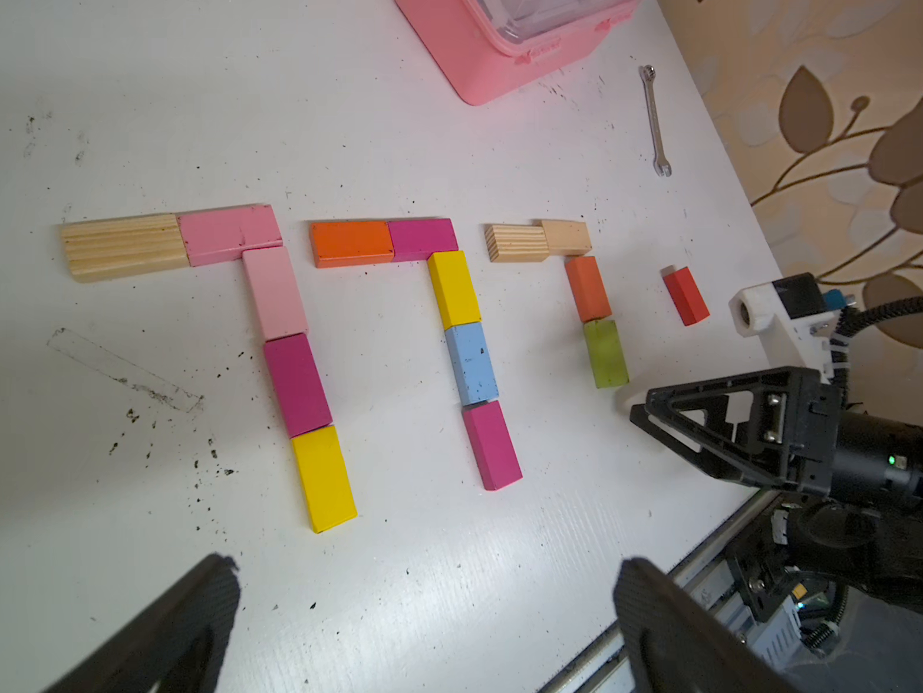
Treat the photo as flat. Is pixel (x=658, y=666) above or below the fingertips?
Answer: In the photo, pixel (x=658, y=666) is below the fingertips.
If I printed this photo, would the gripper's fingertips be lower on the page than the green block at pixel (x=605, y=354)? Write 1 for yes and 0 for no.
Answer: 1.
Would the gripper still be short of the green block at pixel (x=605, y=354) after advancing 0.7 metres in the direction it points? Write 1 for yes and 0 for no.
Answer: 0
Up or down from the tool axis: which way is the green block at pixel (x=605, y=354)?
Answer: Move the gripper down.
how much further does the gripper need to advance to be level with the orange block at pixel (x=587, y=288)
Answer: I'd say 12.4 inches.
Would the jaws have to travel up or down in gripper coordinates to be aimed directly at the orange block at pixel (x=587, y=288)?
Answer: Move down.
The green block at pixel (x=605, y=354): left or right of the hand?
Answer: I'd say right.
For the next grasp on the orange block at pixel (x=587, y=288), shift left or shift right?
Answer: Hmm, right.
